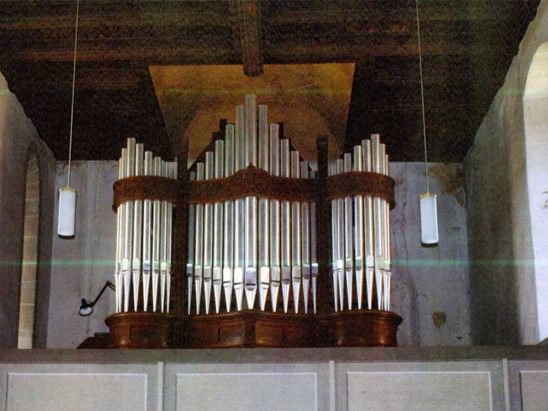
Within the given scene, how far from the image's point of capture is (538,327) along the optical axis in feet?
35.4

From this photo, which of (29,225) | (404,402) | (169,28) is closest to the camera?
(404,402)

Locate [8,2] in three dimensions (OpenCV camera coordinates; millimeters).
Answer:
(-2814, -2150, 11146)

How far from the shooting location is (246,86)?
13652 millimetres

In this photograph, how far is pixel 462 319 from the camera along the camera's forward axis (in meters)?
14.4

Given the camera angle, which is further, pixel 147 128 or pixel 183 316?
pixel 147 128

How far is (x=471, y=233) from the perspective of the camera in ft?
47.5

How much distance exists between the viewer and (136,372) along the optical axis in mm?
9878

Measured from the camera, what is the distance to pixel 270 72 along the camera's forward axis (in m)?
13.4

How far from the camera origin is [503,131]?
1235 centimetres

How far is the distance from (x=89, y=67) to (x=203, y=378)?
14.9 feet

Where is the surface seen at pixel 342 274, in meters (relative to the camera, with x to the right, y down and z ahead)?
(0.71, 0.70, 10.87)

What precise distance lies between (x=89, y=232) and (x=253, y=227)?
4444mm

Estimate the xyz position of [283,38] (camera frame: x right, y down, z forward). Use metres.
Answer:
(0.10, -1.88, 11.94)

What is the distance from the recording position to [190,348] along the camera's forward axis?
1044 centimetres

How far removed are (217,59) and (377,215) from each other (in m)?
2.83

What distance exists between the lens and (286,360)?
9.90m

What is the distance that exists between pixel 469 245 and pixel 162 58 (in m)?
5.13

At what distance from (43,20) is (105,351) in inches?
151

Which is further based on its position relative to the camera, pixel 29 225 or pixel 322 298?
pixel 29 225

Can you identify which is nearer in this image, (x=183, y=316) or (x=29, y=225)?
(x=183, y=316)

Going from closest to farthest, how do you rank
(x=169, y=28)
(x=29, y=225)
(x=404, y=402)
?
1. (x=404, y=402)
2. (x=169, y=28)
3. (x=29, y=225)

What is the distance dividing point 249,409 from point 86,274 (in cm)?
550
